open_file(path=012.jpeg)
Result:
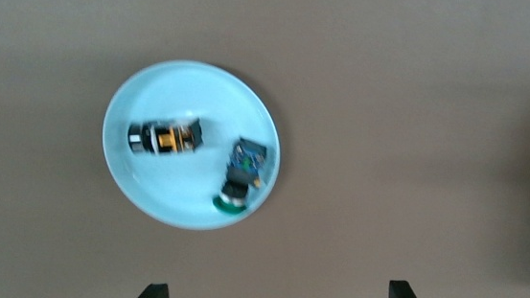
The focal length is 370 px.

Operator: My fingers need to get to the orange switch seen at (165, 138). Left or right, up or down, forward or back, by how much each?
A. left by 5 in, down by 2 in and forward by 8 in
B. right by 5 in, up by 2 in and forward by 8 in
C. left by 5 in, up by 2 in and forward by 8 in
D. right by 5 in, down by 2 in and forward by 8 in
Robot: C. left by 5 in, up by 2 in and forward by 8 in
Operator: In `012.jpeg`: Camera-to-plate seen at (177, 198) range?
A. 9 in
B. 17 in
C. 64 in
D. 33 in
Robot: B. 17 in
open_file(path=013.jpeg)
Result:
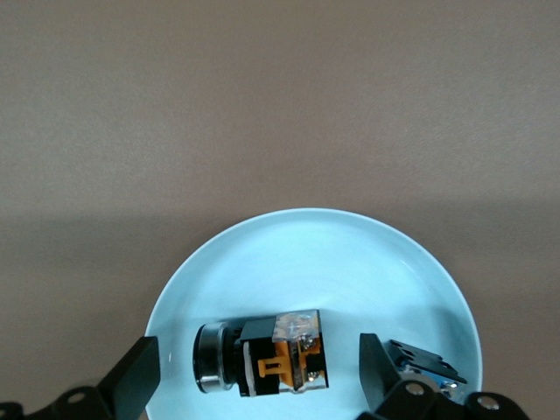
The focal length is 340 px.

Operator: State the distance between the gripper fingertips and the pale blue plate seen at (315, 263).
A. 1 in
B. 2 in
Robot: B. 2 in
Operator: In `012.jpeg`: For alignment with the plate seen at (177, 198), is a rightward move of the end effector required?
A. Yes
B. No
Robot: B. No
